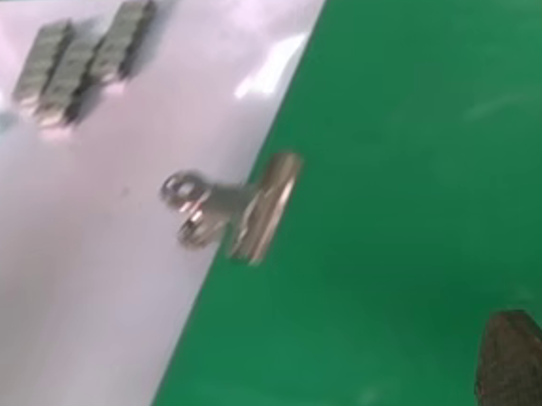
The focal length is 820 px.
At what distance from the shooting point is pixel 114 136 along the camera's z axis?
0.623 meters

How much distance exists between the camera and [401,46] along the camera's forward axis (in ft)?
1.544

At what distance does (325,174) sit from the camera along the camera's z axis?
41.0 centimetres

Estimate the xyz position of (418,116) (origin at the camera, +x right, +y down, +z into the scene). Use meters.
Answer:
(0.071, -0.042, 0.429)

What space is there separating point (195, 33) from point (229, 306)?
1.292 feet

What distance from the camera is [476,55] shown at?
45.4cm

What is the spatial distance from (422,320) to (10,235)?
336 mm

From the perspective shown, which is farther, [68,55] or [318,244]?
[68,55]

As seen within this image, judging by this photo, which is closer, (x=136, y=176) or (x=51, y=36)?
(x=136, y=176)

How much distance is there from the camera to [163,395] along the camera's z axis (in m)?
0.331

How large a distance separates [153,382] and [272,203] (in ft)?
0.442

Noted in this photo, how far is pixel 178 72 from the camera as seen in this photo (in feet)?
2.185

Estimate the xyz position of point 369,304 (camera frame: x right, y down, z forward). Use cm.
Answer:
(4.0, 4.3, 34.8)

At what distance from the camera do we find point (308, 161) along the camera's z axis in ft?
1.371

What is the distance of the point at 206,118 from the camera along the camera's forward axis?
618 millimetres

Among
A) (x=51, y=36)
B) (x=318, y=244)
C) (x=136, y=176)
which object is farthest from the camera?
(x=51, y=36)

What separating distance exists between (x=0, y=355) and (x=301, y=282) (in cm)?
23.0

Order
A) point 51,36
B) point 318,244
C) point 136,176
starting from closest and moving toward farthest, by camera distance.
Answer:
point 318,244, point 136,176, point 51,36

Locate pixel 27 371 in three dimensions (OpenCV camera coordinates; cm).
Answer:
(-14.8, 10.2, 47.8)

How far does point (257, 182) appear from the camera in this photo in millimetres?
407

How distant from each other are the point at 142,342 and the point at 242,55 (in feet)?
0.917

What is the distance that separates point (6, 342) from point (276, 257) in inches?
8.54

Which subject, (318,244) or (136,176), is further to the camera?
(136,176)
